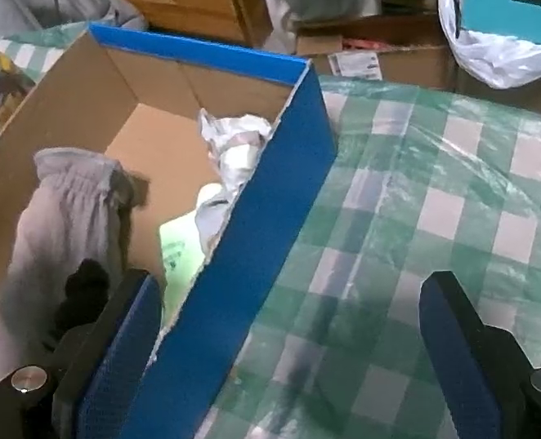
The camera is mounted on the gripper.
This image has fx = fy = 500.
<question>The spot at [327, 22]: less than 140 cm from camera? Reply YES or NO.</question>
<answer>YES.</answer>
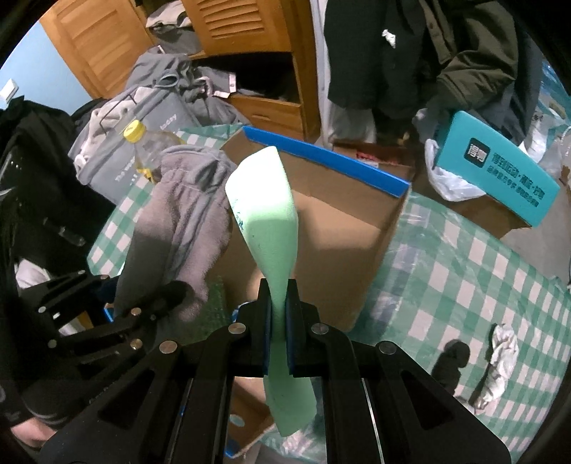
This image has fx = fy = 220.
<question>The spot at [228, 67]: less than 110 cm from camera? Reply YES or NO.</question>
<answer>YES.</answer>
